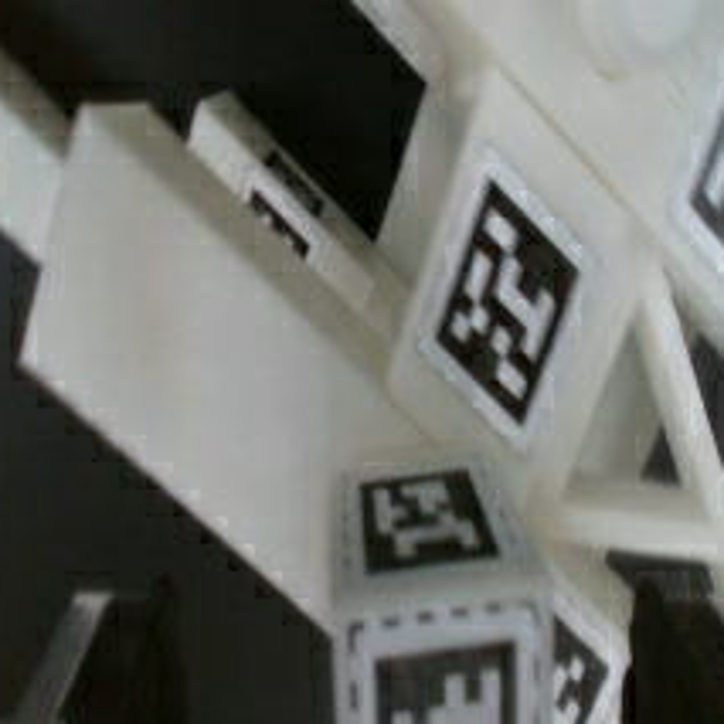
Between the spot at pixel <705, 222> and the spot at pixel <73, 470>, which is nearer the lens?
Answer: The spot at pixel <705, 222>.
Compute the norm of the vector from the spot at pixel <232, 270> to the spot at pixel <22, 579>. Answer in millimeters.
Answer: Around 172 millimetres.
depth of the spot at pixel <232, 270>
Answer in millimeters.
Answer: Around 99 millimetres.
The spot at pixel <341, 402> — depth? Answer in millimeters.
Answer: Around 102 millimetres.
